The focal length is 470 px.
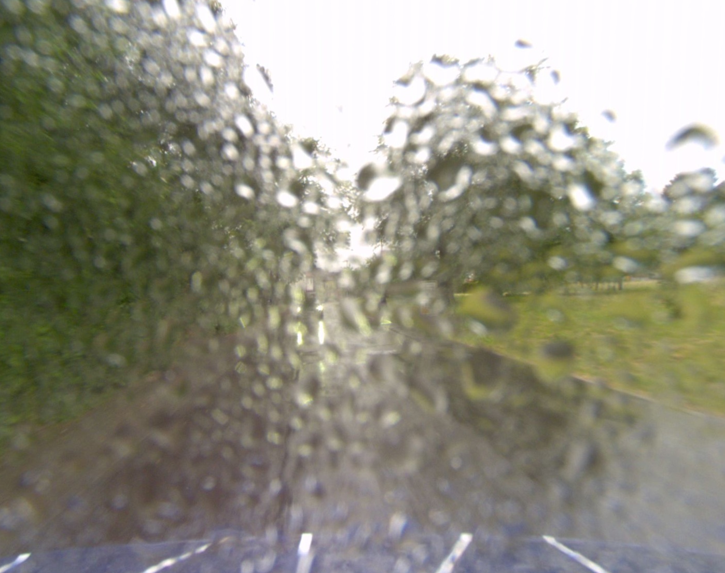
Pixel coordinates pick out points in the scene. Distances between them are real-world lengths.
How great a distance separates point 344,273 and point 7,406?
6997 centimetres

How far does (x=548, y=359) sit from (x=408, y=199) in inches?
591

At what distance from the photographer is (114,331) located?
656 centimetres

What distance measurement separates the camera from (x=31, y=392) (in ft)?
15.6

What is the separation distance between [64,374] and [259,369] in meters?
5.30

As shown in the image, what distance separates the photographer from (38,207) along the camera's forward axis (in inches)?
195

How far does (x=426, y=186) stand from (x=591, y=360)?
16.6 metres

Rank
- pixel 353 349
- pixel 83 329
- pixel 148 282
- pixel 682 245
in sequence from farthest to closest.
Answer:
pixel 682 245
pixel 353 349
pixel 148 282
pixel 83 329

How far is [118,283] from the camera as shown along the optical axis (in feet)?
25.3

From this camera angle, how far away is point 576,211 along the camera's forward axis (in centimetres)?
3158

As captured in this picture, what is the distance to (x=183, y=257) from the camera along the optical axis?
1185 cm

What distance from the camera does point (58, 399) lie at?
188 inches

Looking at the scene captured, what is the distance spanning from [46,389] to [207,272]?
8107 mm

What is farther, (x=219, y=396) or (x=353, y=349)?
(x=353, y=349)

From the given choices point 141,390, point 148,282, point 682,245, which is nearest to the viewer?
point 141,390

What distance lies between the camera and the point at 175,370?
9.09m

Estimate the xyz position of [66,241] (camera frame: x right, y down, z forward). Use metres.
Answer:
(-3.78, -0.57, 5.57)

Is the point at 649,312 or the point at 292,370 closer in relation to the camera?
the point at 292,370

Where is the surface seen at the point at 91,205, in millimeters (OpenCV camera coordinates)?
(-3906, -1153, 6336)

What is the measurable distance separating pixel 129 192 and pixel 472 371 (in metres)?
7.00

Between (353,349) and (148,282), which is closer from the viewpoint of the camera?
(148,282)

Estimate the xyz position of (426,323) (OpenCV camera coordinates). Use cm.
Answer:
(276, 177, 2259)

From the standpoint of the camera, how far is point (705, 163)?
74.5m
